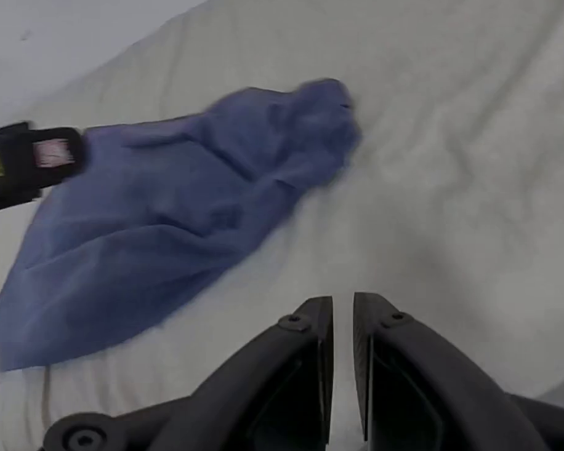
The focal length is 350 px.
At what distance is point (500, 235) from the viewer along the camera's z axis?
0.211 meters

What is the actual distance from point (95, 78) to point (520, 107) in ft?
3.603

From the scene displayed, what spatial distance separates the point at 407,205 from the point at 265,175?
0.130m

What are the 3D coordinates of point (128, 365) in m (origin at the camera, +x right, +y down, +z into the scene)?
(-0.143, 0.133, 0.298)

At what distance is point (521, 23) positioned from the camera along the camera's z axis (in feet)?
0.968

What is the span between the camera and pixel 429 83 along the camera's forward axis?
317 millimetres

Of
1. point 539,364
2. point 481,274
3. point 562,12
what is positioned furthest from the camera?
point 562,12

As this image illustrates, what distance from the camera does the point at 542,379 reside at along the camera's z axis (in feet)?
0.525

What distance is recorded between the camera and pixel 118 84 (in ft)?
2.445

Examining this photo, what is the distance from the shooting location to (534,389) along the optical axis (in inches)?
6.30

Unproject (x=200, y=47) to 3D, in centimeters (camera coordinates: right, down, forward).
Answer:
(-17.9, -35.1, 64.2)

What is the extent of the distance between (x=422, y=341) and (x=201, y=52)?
0.673 meters

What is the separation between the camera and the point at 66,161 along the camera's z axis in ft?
0.752

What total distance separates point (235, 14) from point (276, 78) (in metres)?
0.377

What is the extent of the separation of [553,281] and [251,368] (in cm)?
20.5

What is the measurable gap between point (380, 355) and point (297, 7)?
2.110 ft

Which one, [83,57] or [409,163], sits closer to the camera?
[409,163]

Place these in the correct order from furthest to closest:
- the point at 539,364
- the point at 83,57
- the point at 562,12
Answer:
the point at 83,57 → the point at 562,12 → the point at 539,364

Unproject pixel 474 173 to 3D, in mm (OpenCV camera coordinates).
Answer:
(150, -37, 243)

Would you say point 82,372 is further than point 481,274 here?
Yes

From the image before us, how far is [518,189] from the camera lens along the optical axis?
0.717 feet

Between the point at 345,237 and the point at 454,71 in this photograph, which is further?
the point at 454,71

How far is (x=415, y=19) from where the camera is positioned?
0.385m
